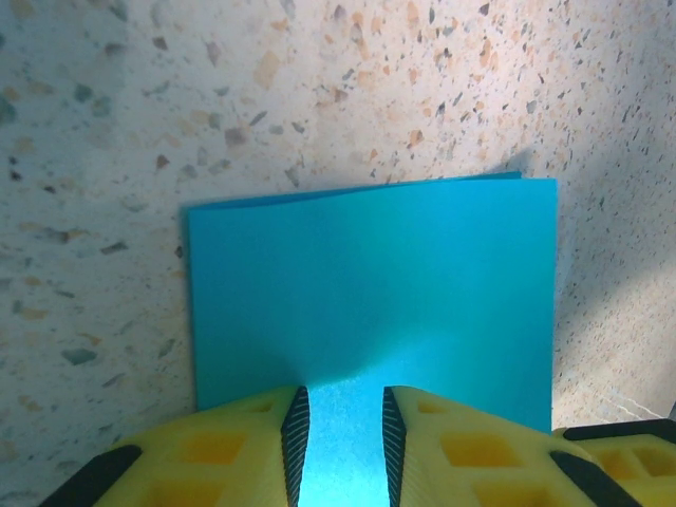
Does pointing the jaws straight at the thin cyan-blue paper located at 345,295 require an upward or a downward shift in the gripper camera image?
Move up in the image.
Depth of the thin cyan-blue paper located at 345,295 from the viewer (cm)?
Around 8.9 centimetres.
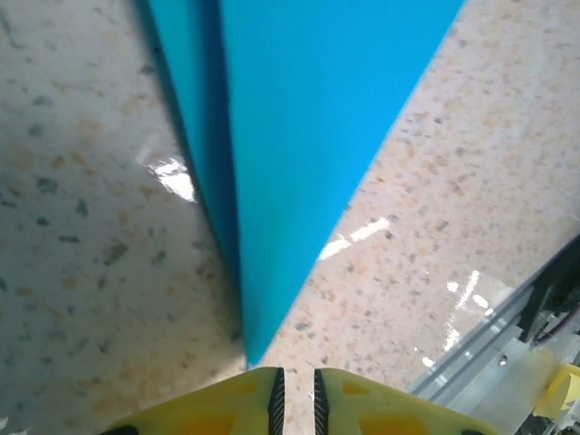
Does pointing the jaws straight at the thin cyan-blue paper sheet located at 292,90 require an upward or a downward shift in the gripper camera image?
Move up in the image.
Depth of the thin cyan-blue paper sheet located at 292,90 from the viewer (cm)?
Around 7.4 centimetres.
